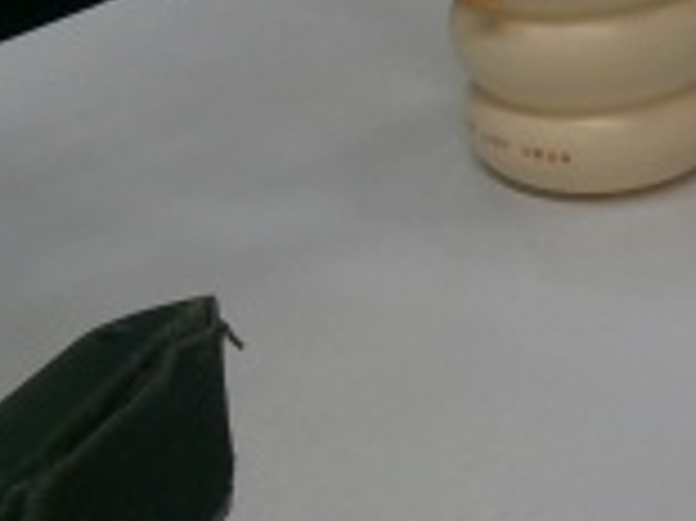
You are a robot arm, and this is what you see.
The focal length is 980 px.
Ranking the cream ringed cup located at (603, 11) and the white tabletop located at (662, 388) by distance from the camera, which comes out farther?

cream ringed cup

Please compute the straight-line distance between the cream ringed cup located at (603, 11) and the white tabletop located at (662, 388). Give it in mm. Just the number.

119

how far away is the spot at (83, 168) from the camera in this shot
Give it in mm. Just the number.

439

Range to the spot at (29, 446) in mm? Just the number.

71

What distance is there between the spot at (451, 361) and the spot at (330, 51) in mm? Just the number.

264

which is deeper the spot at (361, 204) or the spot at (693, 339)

spot at (361, 204)

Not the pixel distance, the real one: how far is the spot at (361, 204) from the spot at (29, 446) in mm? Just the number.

293

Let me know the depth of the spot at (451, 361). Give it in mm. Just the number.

273

